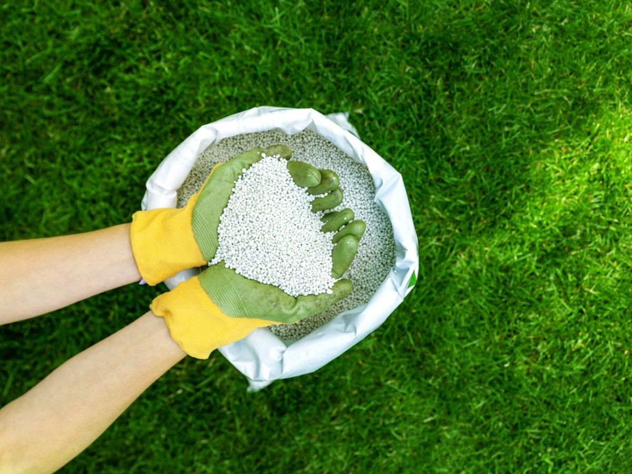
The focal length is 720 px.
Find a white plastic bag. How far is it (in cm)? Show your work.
Position in the image: (347, 323)
Endpoints: (250, 108), (344, 351)
Span in pixels = sqrt((344 - 250)^2 + (351 - 108)^2) = 261 px
True span ≈ 26.5 cm
Depth = focal length * true span / span in pixels = 720 * 26.5 / 261 = 73.1 cm
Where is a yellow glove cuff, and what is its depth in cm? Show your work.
Position in the image: (199, 319)
Endpoints: (152, 300), (243, 337)
Span in pixels = sqrt((243 - 152)^2 + (337 - 300)^2) = 98 px
True span ≈ 9.5 cm
Depth = focal length * true span / span in pixels = 720 * 9.5 / 98 = 69.8 cm
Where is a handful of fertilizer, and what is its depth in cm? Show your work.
Position in the image: (287, 227)
Endpoints: (233, 189), (346, 268)
Span in pixels = sqrt((346 - 233)^2 + (268 - 189)^2) = 138 px
True span ≈ 13.9 cm
Depth = focal length * true span / span in pixels = 720 * 13.9 / 138 = 72.5 cm
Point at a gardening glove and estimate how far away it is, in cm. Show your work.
Position in the image: (203, 213)
Endpoints: (133, 255), (332, 171)
Span in pixels = sqrt((332 - 133)^2 + (255 - 171)^2) = 216 px
True span ≈ 21.7 cm
Depth = focal length * true span / span in pixels = 720 * 21.7 / 216 = 72.3 cm
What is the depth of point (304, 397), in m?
0.862
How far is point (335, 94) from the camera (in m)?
0.859
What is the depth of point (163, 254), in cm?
72.3
